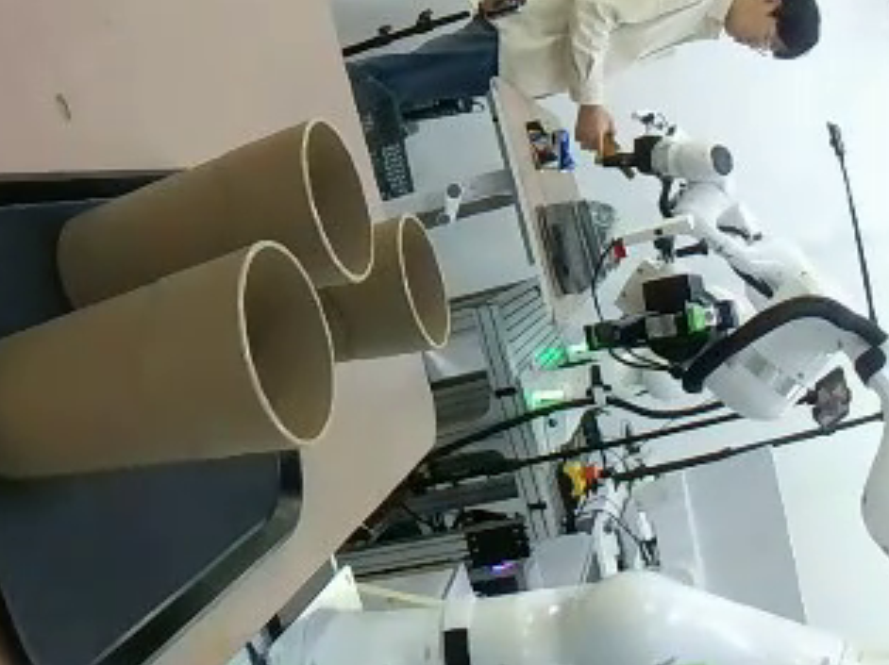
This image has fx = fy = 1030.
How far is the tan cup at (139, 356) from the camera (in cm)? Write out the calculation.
Real span ≈ 7.0 cm
Edges: (119, 296), (173, 460)
Span in the image = sqrt((173 - 119)^2 + (460 - 296)^2) = 173 px
Depth = focal length * real span / span in the image = 1030 * 7.0 / 173 = 41.7 cm
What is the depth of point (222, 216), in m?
0.479
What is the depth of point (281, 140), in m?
0.484
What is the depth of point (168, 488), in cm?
62.1
